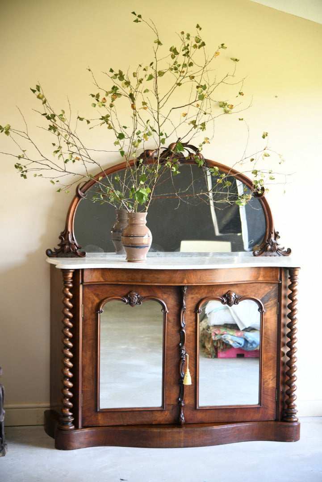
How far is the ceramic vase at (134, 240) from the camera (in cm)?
251.4
